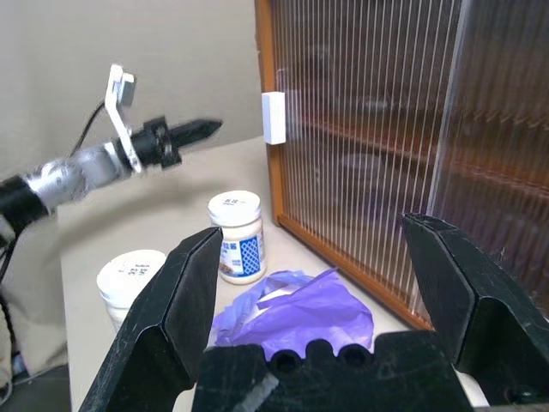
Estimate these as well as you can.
How far is pixel 461,188 from where the picture was taken in mm? A rough figure will do.
212 mm
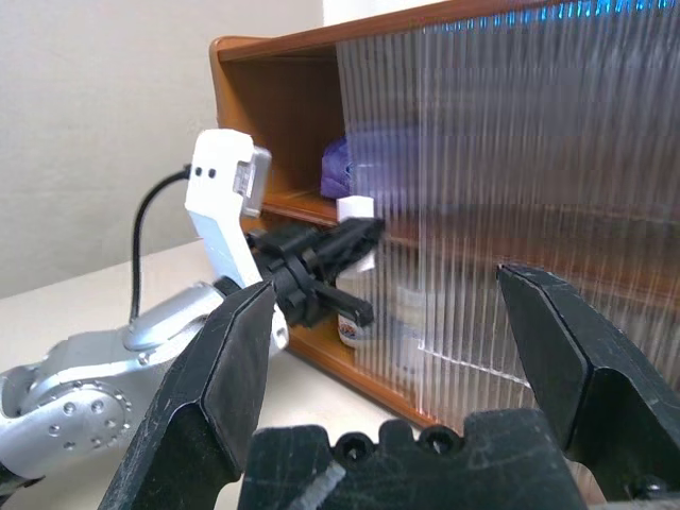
How far is pixel 266,338 from where the picture was taken in mm? A rough figure will do.
101 mm
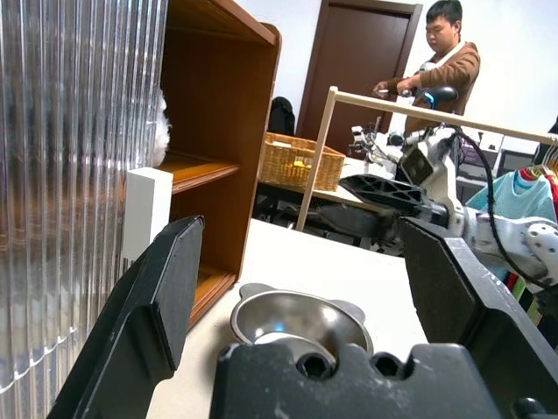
How far is pixel 474,220 from where the picture was taken in mm? A rough figure will do.
364 mm
